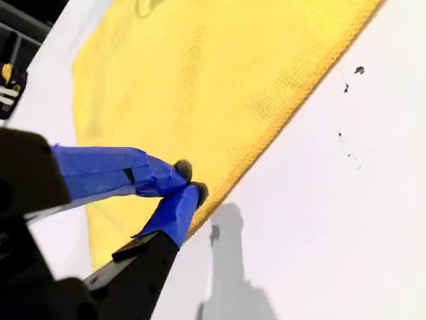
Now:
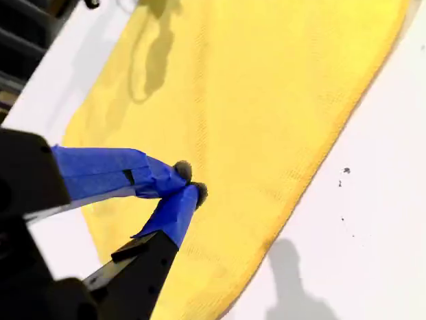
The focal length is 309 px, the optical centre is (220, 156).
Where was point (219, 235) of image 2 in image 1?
[192, 158]
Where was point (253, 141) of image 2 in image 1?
[249, 47]
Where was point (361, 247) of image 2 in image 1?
[360, 172]
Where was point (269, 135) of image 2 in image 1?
[270, 37]
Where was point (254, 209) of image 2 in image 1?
[235, 128]
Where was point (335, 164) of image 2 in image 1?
[345, 64]
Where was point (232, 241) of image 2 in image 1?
[204, 165]
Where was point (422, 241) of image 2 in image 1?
out of view
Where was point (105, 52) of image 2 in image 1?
out of view
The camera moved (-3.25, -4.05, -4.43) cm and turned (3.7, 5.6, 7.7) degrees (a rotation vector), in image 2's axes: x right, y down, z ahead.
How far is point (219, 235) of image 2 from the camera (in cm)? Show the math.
In image 1: (192, 158)
Lens distortion: small
Without the rotation = (192, 158) rotated by (-3.7, -5.6, -7.7) degrees = (163, 184)
Parallax in x = 163 - 219 = -56 px
Pixels from centre = 163 - 220 = -57 px
Depth = (focal length * move right - pixels from centre * move ahead) / parallax = (309 * (-3.25) - (-57) * (-4.43)) / (-56) = (-1004.25 - 252.51) / (-56) = -1256.76 / (-56) = 22.4 cm
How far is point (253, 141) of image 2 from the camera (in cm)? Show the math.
In image 1: (249, 47)
Lens distortion: small
Without the rotation = (249, 47) rotated by (-3.7, -5.6, -7.7) degrees = (205, 68)
Parallax in y = 68 - 141 = -73 px
Pixels from centre = 68 - 156 = -88 px
Depth = (focal length * move down - pixels from centre * move ahead) / parallax = (309 * (-4.05) - (-88) * (-4.43)) / (-73) = (-1251.45 - 389.84) / (-73) = -1641.29 / (-73) = 22.5 cm
